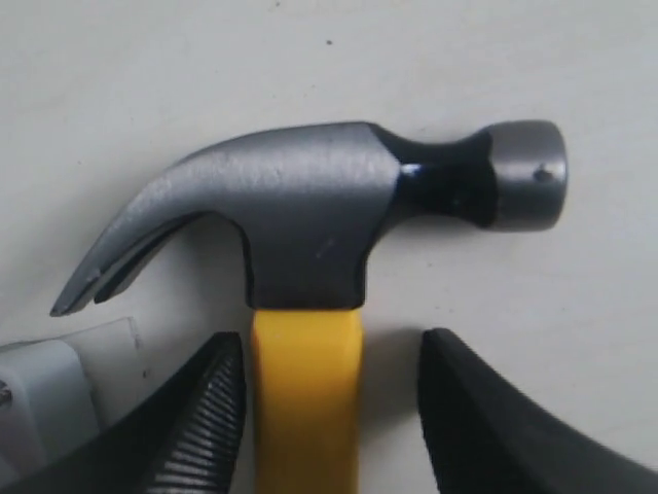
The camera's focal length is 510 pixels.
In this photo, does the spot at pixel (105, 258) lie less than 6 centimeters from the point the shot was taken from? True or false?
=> False.
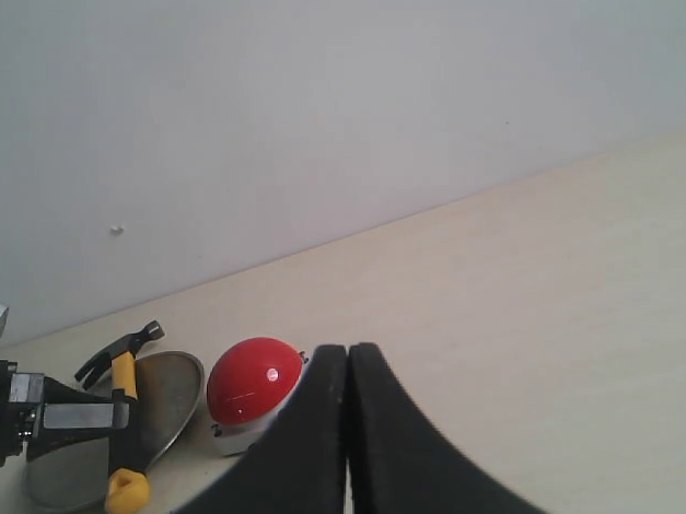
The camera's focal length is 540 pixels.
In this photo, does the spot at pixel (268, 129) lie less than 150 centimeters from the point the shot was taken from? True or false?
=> True.
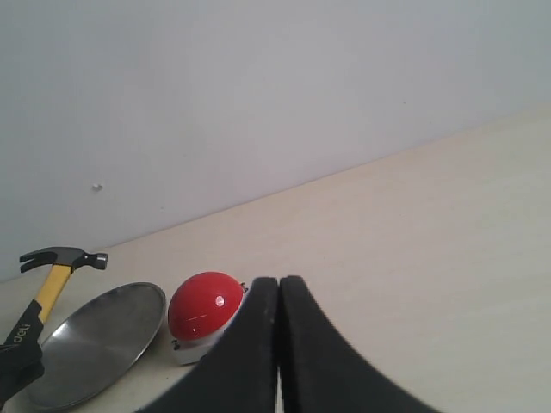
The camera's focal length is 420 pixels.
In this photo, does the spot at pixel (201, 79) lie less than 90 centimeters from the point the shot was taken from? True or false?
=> True.
